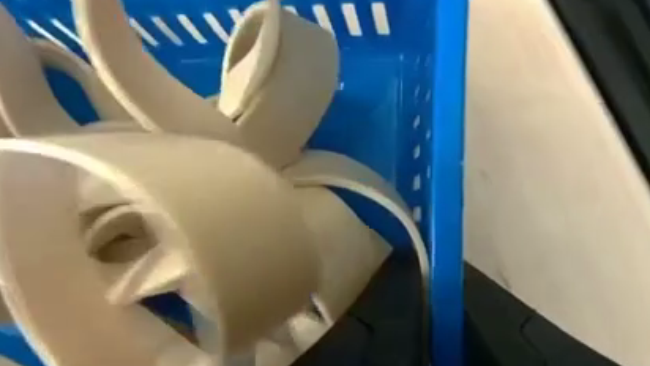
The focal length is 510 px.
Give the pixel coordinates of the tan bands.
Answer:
[166,216]

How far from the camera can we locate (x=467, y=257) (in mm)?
133

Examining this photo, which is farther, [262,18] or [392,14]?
[392,14]

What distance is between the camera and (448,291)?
74 mm

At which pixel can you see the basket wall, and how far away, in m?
(450,89), 0.082 m

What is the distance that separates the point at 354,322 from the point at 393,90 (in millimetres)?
91

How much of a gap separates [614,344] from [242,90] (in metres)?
0.111

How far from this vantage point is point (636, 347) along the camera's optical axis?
4.79 inches

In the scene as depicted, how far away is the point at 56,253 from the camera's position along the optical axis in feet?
0.344

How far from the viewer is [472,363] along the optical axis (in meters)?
0.069

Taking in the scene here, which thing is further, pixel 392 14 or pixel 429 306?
pixel 392 14

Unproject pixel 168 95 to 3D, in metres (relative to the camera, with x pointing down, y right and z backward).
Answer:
(-0.018, -0.032, -0.110)

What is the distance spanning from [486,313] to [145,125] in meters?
0.075

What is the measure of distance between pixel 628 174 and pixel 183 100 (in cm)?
11.3

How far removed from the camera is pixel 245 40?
11.8 centimetres

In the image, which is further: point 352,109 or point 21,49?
point 352,109

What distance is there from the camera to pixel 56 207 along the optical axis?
104mm

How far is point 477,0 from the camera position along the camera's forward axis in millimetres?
145

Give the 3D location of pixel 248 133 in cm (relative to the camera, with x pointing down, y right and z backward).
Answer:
(-1.1, -1.6, -11.4)
